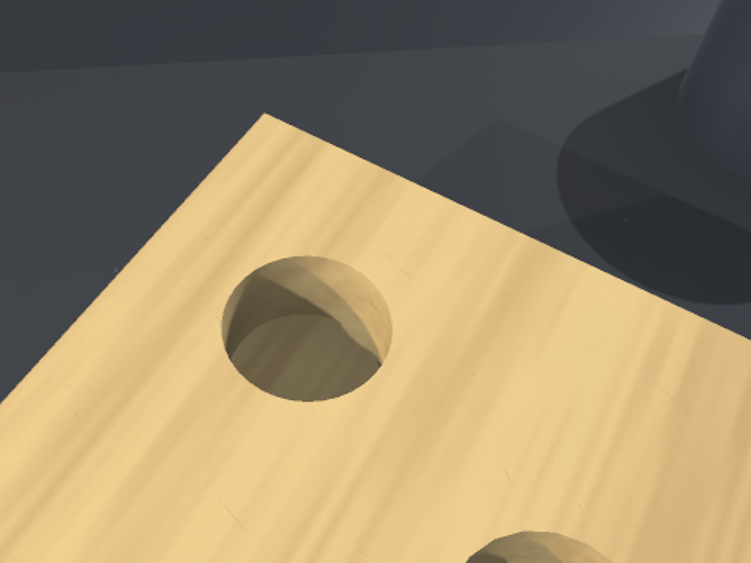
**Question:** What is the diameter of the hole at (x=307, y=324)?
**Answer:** 31 millimetres

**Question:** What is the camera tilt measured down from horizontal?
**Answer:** 55°

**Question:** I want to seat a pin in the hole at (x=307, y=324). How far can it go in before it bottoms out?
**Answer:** 21 millimetres

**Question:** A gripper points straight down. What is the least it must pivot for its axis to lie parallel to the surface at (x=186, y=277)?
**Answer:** 90°

